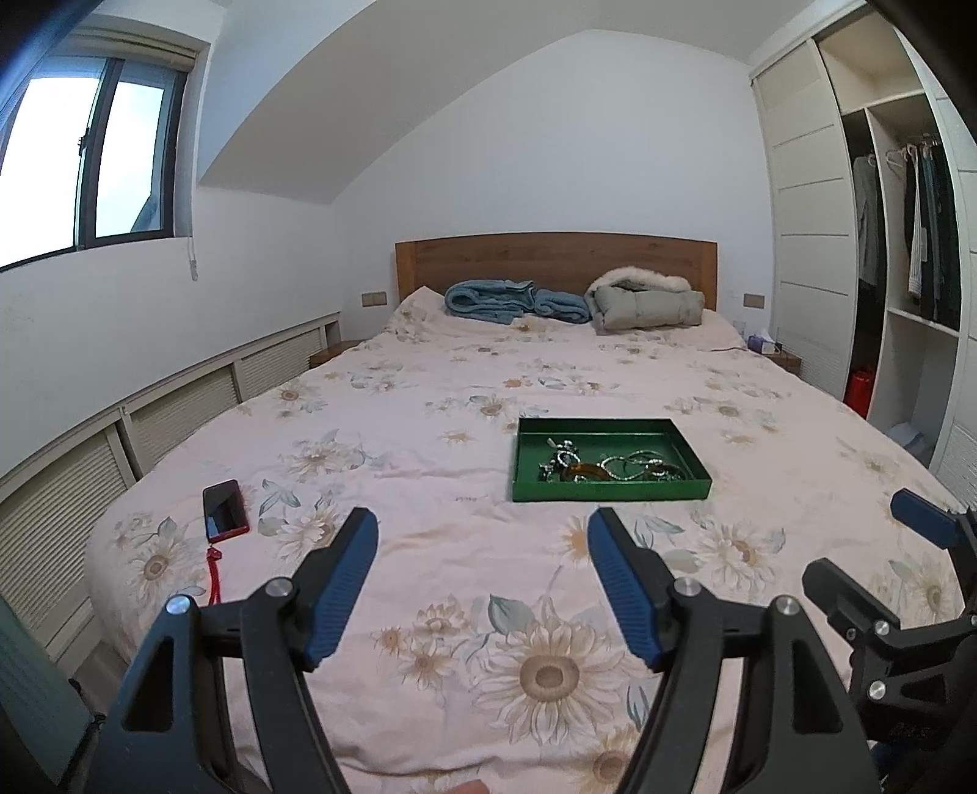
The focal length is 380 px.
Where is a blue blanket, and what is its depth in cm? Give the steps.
Location: (507, 300)
Opposite edges: (445, 299), (533, 303)
Size in the image = √((533 - 445)² + (303 - 299)²) = 88 px
Real size ≈ 41.6 cm
Distance = focal length × real size / size in the image = 380 × 41.6 / 88 = 179.6 cm
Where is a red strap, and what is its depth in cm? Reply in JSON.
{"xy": [214, 578], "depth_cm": 37.0}
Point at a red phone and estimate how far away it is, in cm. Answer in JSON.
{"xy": [225, 510], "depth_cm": 49.8}
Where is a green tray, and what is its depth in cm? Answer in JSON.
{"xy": [611, 490], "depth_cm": 49.6}
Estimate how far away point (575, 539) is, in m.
0.435
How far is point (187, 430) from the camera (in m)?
1.164
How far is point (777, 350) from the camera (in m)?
1.660
